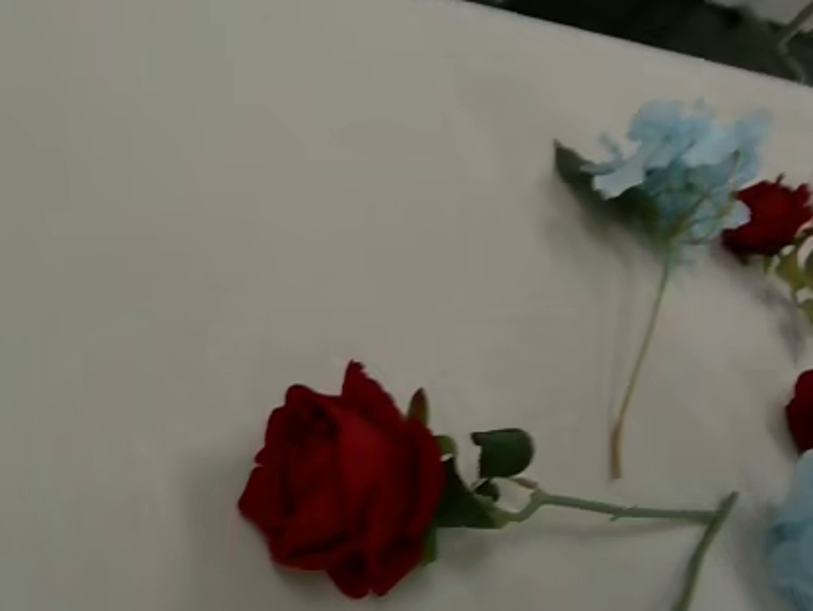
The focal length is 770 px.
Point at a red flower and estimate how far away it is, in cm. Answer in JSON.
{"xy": [775, 215], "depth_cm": 67.3}
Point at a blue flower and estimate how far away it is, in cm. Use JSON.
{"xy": [681, 176], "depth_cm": 56.9}
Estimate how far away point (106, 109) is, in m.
0.396
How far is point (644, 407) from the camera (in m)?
0.505
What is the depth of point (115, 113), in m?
0.397
